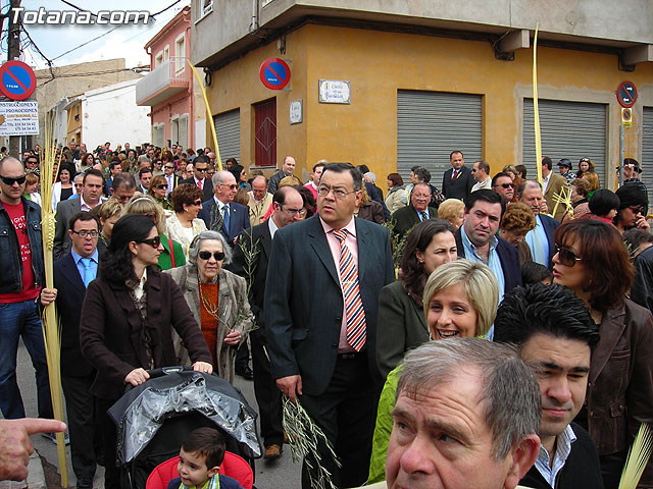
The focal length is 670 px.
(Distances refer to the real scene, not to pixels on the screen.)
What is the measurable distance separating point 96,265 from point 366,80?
37.0ft

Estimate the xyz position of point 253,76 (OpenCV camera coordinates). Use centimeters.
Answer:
(-198, -457, 1830)

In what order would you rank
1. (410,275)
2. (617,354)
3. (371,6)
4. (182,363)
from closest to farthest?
(617,354)
(410,275)
(182,363)
(371,6)

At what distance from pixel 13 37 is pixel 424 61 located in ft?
30.1

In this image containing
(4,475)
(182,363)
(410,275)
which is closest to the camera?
(4,475)

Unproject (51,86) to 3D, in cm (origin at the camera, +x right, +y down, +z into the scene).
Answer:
(-2214, -1277, 5416)

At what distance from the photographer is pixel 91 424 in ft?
17.3

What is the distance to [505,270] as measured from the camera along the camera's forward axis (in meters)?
5.16

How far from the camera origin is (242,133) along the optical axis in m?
19.3

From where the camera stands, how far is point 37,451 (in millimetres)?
5812

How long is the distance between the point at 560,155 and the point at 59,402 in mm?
16276

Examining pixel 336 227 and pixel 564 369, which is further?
pixel 336 227

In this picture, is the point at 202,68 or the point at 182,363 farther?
the point at 202,68

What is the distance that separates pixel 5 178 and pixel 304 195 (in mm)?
2806

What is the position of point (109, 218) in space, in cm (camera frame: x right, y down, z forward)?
(-210, -25, 650)

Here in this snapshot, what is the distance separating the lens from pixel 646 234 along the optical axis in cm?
537

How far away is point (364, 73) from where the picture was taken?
15.7 m

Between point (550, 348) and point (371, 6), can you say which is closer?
point (550, 348)

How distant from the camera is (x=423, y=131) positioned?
55.1 ft

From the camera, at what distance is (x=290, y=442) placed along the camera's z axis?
389cm

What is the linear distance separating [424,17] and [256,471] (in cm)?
1249

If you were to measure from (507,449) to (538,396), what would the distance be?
20 cm

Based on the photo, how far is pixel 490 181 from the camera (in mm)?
11992
